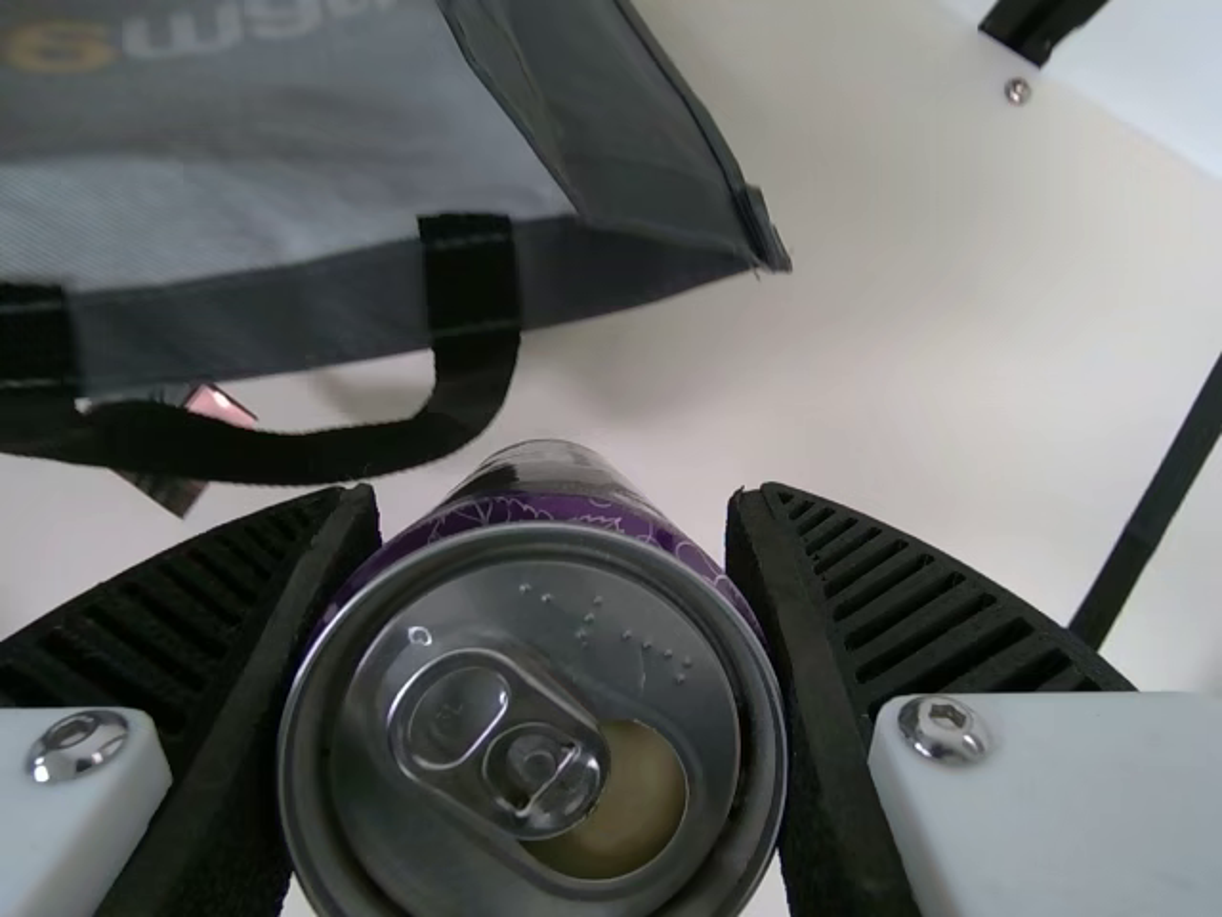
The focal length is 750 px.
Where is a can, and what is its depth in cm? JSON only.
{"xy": [531, 725], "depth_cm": 7.9}
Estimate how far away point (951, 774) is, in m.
0.060
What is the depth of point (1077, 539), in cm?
36.8
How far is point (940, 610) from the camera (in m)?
0.083
